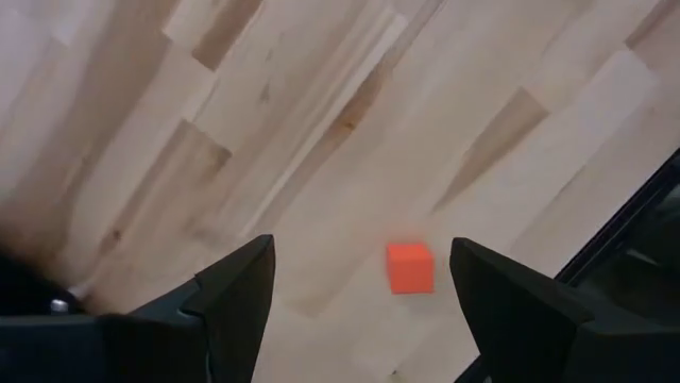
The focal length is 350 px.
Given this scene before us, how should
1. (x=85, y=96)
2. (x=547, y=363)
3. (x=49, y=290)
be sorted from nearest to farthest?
(x=547, y=363), (x=85, y=96), (x=49, y=290)

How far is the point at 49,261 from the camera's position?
0.870ft

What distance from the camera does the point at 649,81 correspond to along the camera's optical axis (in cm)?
25.5

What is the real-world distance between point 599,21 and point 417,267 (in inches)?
8.65

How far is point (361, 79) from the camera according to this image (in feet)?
0.809

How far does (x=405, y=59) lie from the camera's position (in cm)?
24.5

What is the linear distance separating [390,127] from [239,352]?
0.676ft

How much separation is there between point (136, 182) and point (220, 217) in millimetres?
66

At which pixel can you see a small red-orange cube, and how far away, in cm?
(409,267), 24.8 cm

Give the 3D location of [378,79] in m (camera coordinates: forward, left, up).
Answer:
(0.247, -0.026, 0.083)

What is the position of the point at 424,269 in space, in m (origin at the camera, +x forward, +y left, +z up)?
(0.248, -0.059, -0.054)

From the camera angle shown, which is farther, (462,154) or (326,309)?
(326,309)

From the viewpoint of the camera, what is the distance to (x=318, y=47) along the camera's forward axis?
0.240 meters

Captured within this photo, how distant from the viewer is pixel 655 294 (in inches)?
11.79

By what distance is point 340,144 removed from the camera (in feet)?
0.842

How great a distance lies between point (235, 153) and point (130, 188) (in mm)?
84

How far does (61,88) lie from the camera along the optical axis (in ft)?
0.779

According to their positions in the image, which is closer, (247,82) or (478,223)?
(247,82)
